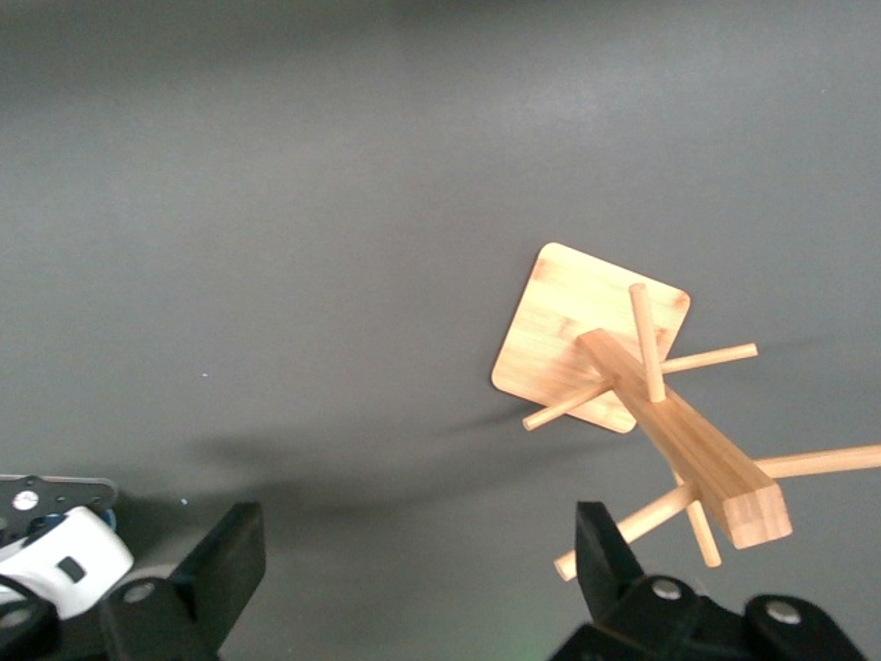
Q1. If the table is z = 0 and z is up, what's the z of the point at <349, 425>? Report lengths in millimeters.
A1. Measured up from the table, the point at <349, 425> is at 0 millimetres.

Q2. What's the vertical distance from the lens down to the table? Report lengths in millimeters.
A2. The lens's height over the table is 549 millimetres.

